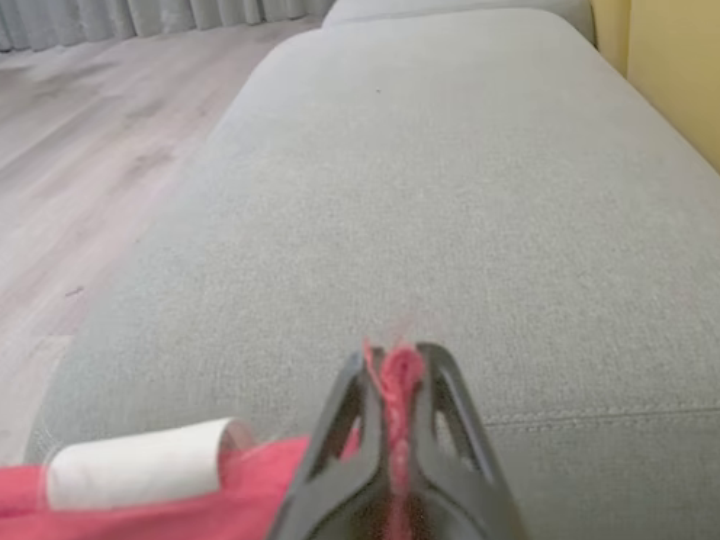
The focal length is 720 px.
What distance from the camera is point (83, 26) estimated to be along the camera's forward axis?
11.497 ft

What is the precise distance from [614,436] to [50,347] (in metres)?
1.01

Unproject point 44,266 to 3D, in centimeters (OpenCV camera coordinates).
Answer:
(-61.9, -0.6, 143.4)

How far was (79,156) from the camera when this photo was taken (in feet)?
6.65

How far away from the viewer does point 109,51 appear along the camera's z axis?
3.25 m

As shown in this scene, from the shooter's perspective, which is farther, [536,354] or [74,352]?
[74,352]

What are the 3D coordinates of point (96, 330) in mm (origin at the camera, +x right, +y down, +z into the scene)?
(-189, 44, 522)

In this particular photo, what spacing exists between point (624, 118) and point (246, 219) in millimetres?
400

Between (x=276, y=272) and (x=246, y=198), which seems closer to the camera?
(x=276, y=272)

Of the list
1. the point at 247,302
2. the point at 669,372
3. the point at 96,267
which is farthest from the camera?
the point at 96,267

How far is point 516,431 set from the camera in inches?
15.82

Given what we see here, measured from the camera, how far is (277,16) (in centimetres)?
338.1

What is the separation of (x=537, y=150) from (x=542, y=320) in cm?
25.5

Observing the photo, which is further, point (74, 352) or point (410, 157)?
point (410, 157)

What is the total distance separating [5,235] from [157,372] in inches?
51.53

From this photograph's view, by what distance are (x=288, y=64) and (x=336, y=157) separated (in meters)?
0.45

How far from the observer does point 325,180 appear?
64.8cm

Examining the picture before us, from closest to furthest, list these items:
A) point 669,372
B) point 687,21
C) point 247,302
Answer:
point 669,372
point 247,302
point 687,21

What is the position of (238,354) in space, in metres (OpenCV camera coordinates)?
(-0.077, 0.054, 0.459)

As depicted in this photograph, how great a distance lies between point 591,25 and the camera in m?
1.47

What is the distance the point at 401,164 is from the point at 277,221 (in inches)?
5.30

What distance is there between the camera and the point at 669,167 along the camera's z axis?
0.62m

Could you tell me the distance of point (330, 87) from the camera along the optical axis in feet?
3.02
